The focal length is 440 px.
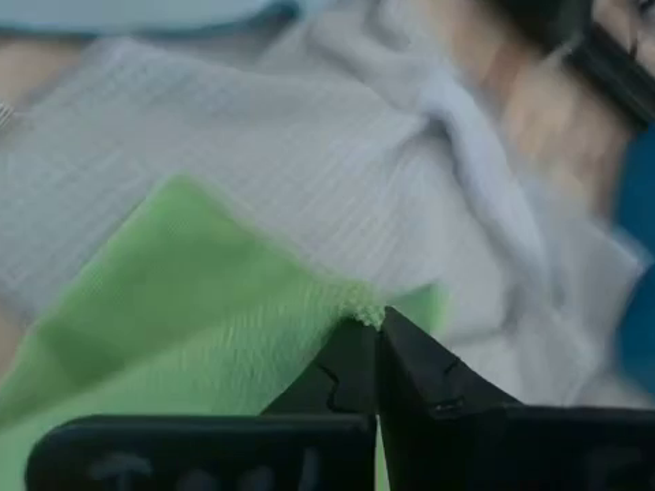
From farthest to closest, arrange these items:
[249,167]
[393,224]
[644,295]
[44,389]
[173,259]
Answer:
1. [644,295]
2. [393,224]
3. [249,167]
4. [173,259]
5. [44,389]

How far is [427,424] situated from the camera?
0.061m

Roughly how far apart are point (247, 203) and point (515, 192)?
18.2 cm

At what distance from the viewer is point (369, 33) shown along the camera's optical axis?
0.300 metres

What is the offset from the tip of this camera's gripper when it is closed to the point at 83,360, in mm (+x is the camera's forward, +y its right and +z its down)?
(68, -108, 27)

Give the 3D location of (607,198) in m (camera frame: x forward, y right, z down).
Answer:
(0.375, 0.237, -0.040)

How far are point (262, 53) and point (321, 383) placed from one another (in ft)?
0.784

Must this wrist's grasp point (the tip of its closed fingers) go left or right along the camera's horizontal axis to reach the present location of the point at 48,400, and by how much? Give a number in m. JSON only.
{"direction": "left", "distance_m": 0.118}

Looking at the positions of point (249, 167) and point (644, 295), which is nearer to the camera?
point (249, 167)

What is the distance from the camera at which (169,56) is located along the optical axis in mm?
227

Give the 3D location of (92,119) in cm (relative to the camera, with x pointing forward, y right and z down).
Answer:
(21.0, -11.2, -6.0)

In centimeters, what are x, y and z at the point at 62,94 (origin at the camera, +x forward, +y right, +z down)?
(20.8, -12.6, -7.1)

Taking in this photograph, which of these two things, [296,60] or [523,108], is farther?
[523,108]

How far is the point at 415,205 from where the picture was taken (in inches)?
10.93

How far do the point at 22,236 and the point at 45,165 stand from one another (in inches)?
1.34

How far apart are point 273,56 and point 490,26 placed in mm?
221

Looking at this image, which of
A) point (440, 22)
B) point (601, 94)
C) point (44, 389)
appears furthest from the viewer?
point (601, 94)

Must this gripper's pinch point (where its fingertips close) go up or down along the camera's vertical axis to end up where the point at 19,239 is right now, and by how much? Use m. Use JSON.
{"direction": "up", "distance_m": 0.022}

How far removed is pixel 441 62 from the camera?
31.0 cm

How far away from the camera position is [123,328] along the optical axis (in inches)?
7.35

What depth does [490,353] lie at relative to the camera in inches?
10.43

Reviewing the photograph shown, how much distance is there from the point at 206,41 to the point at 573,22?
32.1 centimetres

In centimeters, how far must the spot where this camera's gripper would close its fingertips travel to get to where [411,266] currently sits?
15.7

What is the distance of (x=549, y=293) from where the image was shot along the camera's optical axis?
0.286 metres

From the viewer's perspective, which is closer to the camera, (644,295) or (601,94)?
(644,295)

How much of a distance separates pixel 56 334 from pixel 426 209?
209 millimetres

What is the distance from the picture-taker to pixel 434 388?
0.066 meters
